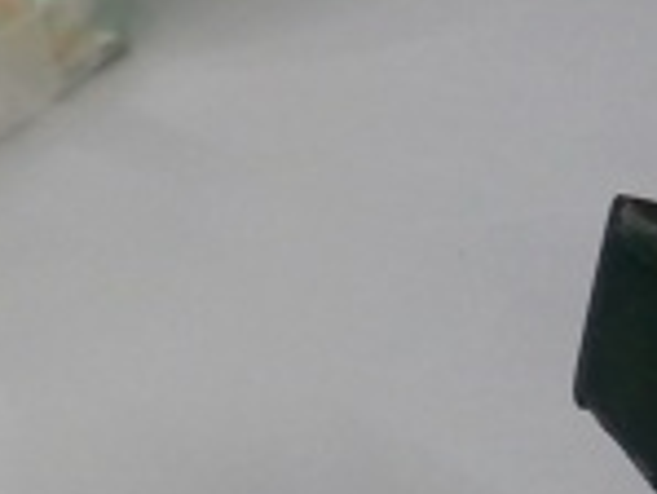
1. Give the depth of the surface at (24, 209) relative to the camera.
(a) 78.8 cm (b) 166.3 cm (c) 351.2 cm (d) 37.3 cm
d
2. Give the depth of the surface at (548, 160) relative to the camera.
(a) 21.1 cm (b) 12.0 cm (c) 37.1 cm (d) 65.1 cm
c
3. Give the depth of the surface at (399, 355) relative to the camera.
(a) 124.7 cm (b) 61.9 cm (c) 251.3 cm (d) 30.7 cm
d
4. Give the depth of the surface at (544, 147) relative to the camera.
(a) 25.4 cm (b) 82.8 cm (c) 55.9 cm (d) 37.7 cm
d
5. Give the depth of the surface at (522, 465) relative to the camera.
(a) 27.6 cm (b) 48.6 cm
a
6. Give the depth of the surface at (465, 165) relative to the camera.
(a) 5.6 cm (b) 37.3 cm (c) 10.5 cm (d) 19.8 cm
b
